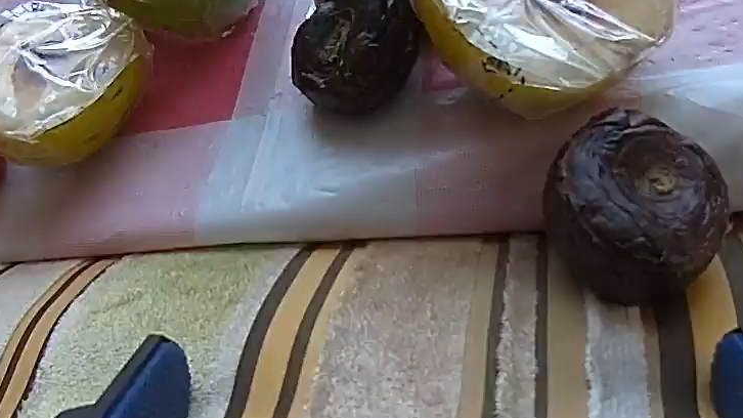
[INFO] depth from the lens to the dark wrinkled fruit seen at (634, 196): 122 mm
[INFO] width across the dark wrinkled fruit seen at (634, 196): 38 mm
